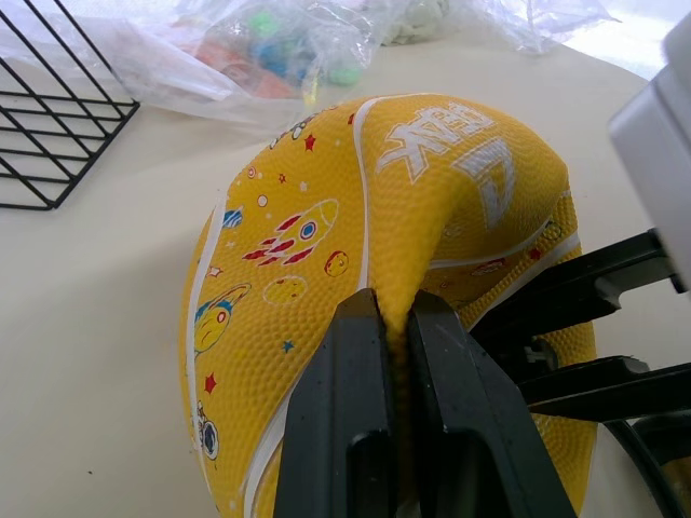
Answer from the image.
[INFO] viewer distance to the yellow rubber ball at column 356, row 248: 10.5 cm
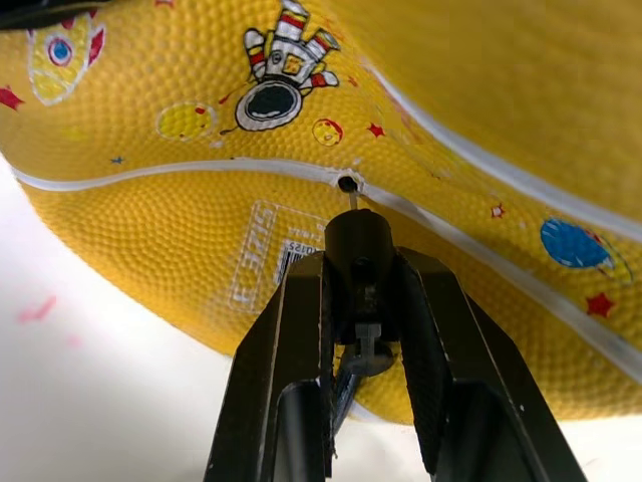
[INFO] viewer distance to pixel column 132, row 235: 11.3 cm
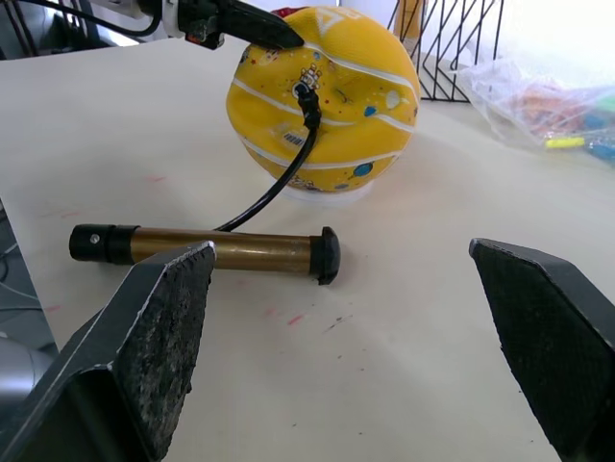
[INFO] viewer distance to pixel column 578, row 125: 47.1 cm
